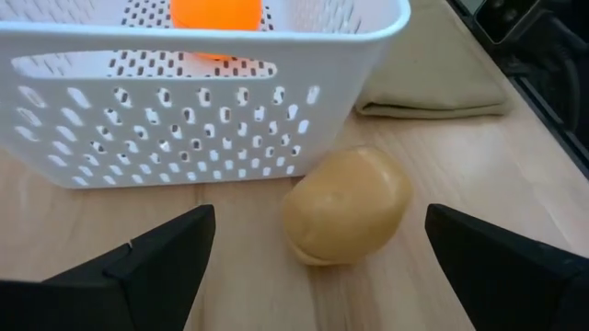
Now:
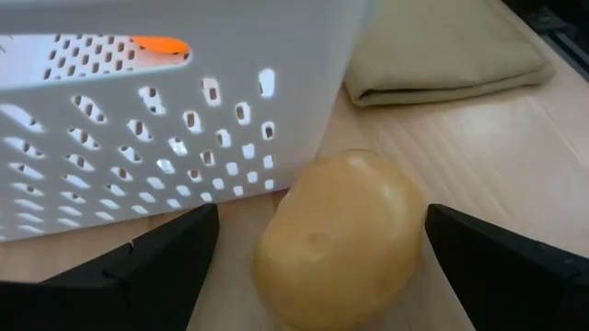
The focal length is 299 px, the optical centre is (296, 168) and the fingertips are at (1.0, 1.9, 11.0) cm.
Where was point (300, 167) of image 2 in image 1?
[315, 158]
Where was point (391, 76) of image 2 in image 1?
[389, 94]
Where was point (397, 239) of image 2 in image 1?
[390, 208]
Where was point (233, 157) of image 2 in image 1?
[272, 144]
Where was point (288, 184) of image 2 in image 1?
[303, 172]
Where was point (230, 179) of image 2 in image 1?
[264, 161]
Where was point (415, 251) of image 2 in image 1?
[398, 220]
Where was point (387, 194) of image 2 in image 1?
[387, 179]
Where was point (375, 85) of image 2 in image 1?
[375, 100]
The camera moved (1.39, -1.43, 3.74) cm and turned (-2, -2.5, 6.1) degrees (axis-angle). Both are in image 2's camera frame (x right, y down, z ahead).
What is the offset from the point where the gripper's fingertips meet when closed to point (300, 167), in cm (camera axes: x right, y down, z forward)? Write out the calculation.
Same point in image 1: (315, 158)
Lens distortion: small
With the camera's turn undone = (315, 158) rotated by (2, 2.5, -6.1) degrees = (326, 145)
Disparity in x = 326 − 300 = 26 px
Pixels from centre = 326 − 296 = 30 px
Depth = (focal length × move right − pixels from centre × move ahead) / disparity = (299 × 1.39 − 30 × 3.74) / 26 = (415.61 − 112.2) / 26 = 303.41 / 26 = 11.7 cm
Right of the camera = (x − centre x) × depth / focal length = (300 − 296) × 11.7 / 299 = 0.2 cm
Down from the camera = (y − centre y) × depth / focal length = (167 − 168) × 11.7 / 299 = 0.0 cm
From the fingertips = (right, down, depth) − fingertips = (0.2, 0.0, 11.7) − (1.0, 1.9, 11.0) = (-0.8, -1.9, 0.7) cm
If I closed now, would that point be between the fingertips? maybe
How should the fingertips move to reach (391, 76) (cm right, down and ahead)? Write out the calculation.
Same point in image 1: (389, 94)
Lens distortion: small
With the camera's turn undone = (389, 94) rotated by (2, 2.5, -6.1) degrees = (395, 71)
Disparity in y = 71 − 76 = -5 px, too small to triangulate
Estimated depth ≈ 14.6 cm
Right of the camera = (x − centre x) × depth / focal length = (391 − 296) × 14.6 / 299 = 4.6 cm
Down from the camera = (y − centre y) × depth / focal length = (76 − 168) × 14.6 / 299 = -4.5 cm
From the fingertips = (right, down, depth) − fingertips = (4.6, -4.5, 14.6) − (1.0, 1.9, 11.0) = (3.6, -6.4, 3.6) cm
If I closed now, would that point be between the fingertips? no
